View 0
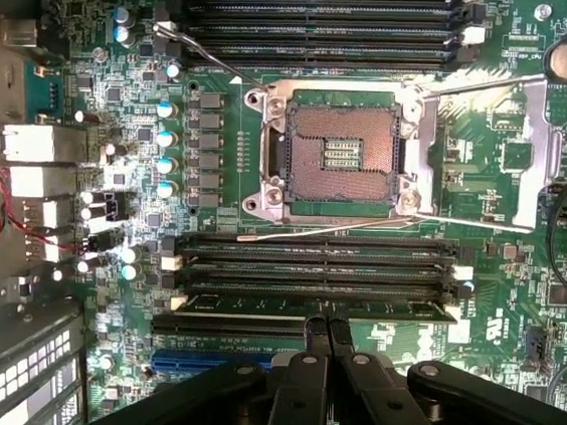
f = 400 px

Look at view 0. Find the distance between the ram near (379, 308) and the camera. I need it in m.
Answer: ~0.202 metres
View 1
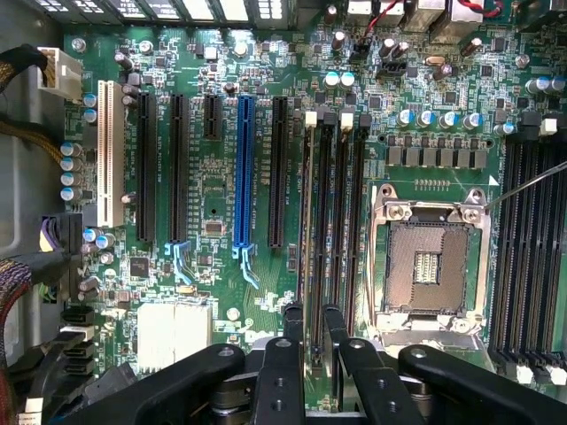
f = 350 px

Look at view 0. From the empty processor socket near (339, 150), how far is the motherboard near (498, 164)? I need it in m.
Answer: ~0.084 metres
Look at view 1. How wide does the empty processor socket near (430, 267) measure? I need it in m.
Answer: ~0.048 metres
